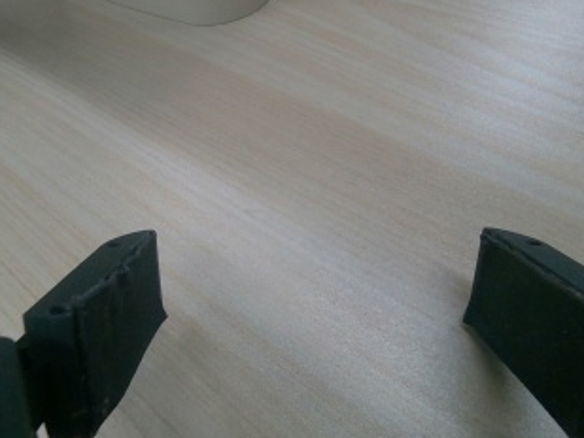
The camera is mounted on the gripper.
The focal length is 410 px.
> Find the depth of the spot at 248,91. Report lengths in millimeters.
The depth is 156 mm.
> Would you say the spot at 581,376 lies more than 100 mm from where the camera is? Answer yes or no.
no
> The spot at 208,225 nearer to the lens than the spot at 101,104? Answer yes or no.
yes
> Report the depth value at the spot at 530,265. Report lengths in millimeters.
About 72 mm.
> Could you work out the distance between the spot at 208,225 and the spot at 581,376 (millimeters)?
Straight line: 97 mm.
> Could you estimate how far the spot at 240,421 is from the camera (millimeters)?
97 mm from the camera.
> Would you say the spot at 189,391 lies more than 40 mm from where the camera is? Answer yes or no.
yes
